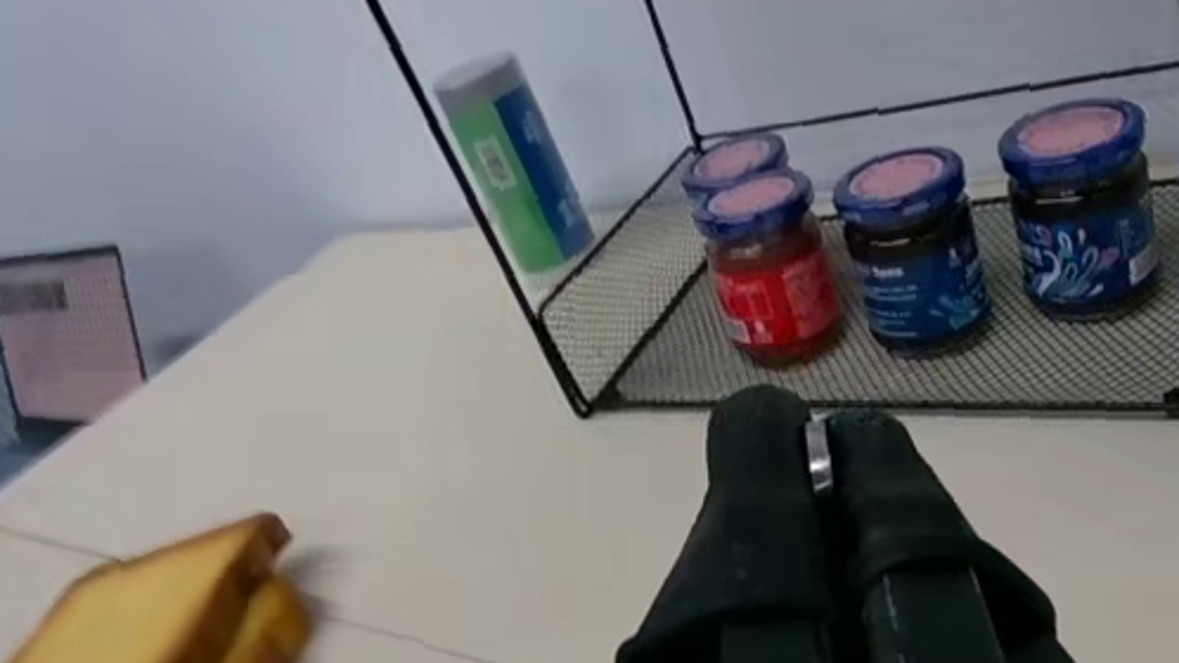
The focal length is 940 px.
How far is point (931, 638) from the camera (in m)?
0.061
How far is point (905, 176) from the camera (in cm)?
40.3
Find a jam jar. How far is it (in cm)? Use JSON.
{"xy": [777, 294], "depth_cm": 43.8}
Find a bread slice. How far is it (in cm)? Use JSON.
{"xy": [136, 638], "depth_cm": 38.5}
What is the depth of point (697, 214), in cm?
44.1
